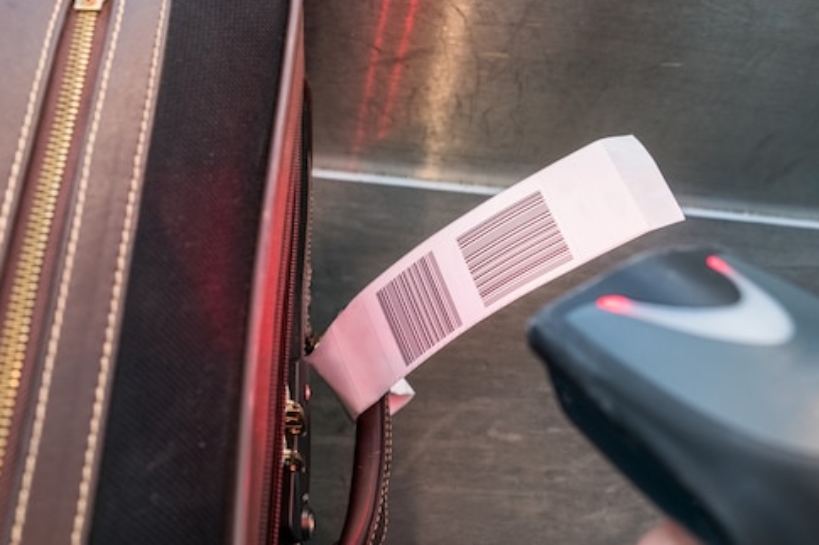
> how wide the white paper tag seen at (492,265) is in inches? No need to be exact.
2
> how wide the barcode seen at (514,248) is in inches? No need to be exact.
2
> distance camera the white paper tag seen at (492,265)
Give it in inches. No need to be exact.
26
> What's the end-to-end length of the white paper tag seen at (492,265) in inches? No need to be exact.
8
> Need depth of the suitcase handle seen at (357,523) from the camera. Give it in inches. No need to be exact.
28
